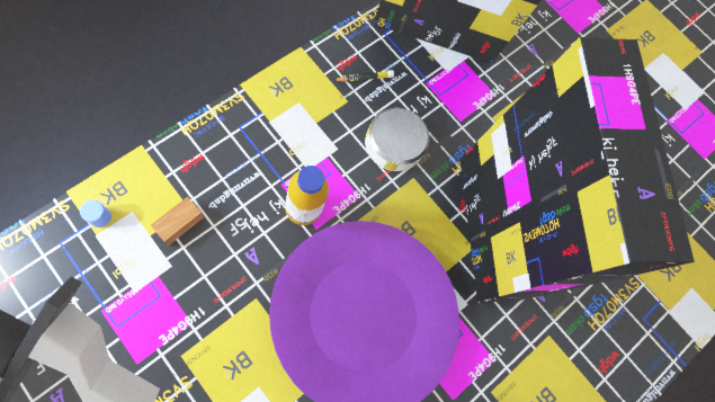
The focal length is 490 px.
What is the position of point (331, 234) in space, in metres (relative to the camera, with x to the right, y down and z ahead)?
(-0.035, 0.044, 0.640)

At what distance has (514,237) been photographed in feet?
1.875

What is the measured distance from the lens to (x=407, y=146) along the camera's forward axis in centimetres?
67.7

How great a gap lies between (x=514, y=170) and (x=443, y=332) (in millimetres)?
219

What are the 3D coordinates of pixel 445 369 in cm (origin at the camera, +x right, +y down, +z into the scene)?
(10.6, 20.6, 61.2)

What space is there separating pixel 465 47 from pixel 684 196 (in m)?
0.392

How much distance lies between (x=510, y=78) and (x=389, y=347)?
451 millimetres

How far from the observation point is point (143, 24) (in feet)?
5.392

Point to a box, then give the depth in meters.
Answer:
(573, 181), 0.466 meters

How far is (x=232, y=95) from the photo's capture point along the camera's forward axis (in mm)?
692

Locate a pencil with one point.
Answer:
(366,76)

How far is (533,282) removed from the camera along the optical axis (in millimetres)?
532

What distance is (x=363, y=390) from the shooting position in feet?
1.952

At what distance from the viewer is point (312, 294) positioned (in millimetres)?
624

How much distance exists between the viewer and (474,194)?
67.5 cm

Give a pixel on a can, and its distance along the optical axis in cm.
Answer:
[396, 139], 67.8 cm

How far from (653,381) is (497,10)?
1.743ft
